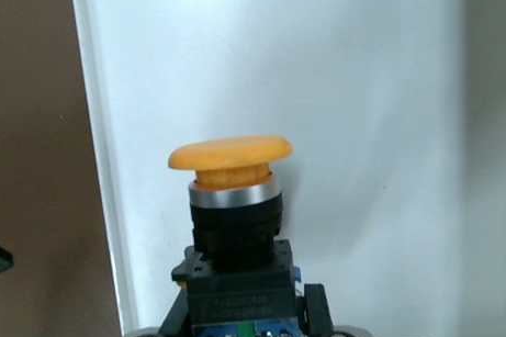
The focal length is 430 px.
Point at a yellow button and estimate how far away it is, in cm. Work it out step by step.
Location: (225, 163)
Opposite edges: (186, 168), (287, 155)
Span in the image = √((287 - 186)² + (168 - 155)²) = 102 px
Real span ≈ 3.2 cm
Depth = focal length · real span / span in the image = 430 · 3.2 / 102 = 13.5 cm
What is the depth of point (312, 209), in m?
0.20
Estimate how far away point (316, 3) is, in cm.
18.3
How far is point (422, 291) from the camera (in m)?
0.21
